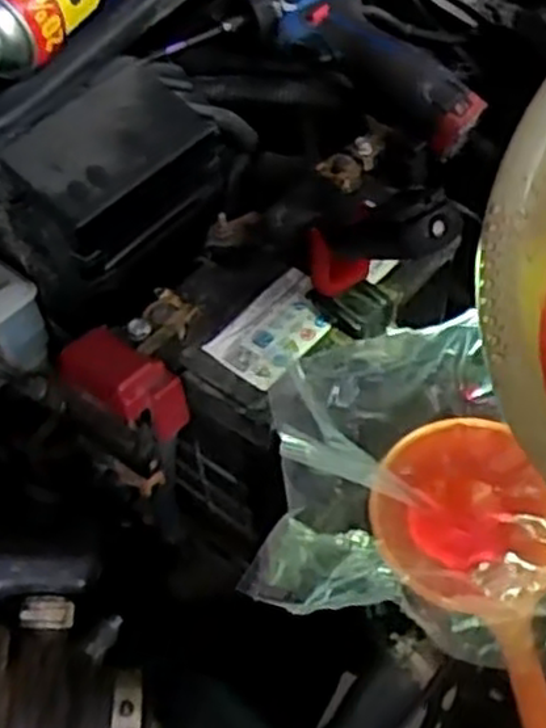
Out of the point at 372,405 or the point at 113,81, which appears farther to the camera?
the point at 113,81

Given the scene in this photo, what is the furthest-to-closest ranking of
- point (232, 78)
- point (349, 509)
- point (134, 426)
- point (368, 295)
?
1. point (232, 78)
2. point (368, 295)
3. point (134, 426)
4. point (349, 509)

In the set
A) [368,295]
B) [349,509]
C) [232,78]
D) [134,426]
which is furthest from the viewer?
[232,78]

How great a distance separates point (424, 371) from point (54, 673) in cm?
24.1

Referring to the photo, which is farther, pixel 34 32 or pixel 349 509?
pixel 34 32

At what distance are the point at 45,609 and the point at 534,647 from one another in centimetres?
23.2

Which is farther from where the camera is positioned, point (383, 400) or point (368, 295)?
point (368, 295)

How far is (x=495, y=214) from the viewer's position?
464 mm

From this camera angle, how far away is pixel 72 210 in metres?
0.59

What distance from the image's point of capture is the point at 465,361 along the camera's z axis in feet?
1.64

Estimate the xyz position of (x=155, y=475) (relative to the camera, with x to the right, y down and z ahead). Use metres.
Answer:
(-0.073, 0.069, 0.572)

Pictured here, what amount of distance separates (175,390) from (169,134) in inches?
8.05

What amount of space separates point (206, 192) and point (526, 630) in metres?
0.40

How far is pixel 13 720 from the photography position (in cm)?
40.2

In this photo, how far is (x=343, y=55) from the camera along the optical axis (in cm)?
66.7

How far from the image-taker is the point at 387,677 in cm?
58.7

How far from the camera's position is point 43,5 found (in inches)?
21.06

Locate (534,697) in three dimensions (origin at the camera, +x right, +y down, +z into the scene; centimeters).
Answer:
(11.8, 15.0, 40.4)

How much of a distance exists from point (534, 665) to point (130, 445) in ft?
0.86

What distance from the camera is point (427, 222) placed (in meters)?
0.46

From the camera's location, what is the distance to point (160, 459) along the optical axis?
568mm

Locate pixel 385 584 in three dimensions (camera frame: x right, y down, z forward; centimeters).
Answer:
(5.1, 10.0, 41.1)

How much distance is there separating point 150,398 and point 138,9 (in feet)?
0.88
